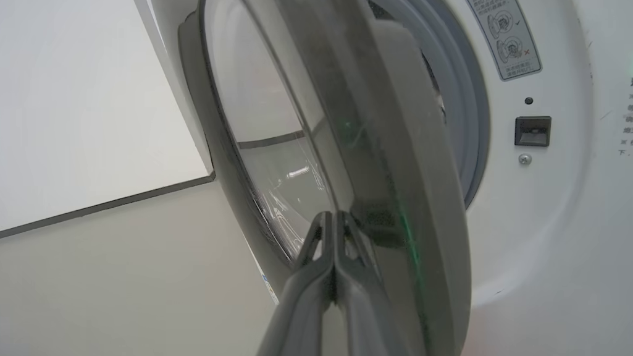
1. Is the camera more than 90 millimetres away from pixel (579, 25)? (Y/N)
Y
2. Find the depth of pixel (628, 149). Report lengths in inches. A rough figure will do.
The depth is 7 inches.
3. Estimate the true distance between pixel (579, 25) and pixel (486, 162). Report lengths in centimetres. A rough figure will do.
The distance is about 11 centimetres.
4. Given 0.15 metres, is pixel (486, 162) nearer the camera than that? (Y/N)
N
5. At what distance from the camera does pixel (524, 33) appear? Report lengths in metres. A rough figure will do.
Pixel (524, 33) sits about 0.19 metres away.
